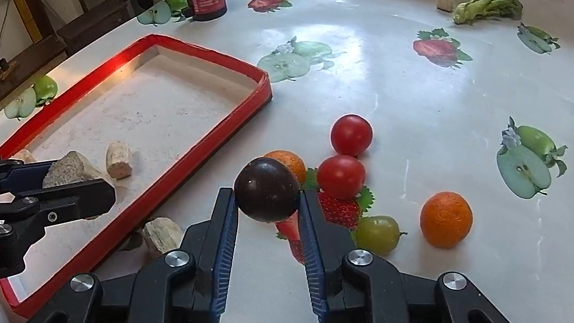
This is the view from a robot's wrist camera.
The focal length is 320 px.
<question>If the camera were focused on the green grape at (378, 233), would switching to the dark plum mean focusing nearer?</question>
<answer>Yes</answer>
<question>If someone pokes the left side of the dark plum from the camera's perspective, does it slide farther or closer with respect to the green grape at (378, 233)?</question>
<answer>Closer</answer>
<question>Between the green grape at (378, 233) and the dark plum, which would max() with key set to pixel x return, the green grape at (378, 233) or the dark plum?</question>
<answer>The green grape</answer>
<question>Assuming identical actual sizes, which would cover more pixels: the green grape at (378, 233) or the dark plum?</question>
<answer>The dark plum</answer>
